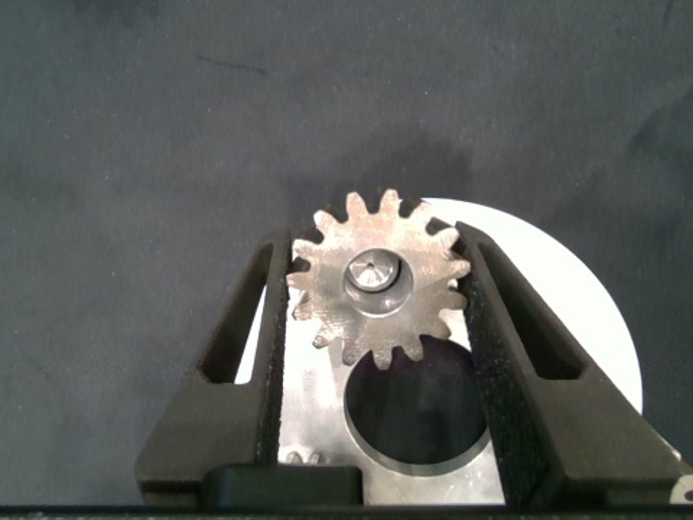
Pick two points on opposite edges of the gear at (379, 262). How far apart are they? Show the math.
Real span: about 3.7 cm
Edge pixels: (368, 350), (389, 189)
Span in pixels = sqrt((389 - 368)^2 + (350 - 189)^2) = 162 px
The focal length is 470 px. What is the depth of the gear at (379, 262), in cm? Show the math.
Distance from the camera = focal length * real span / span in pixels = 470 * 3.7 / 162 = 10.7 cm
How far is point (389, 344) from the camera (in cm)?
10.7
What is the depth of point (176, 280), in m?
0.17
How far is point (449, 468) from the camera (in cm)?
15.5
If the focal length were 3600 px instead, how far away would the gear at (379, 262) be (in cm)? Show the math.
Distance from the camera = focal length * real span / span in pixels = 3600 * 3.7 / 162 = 82.2 cm
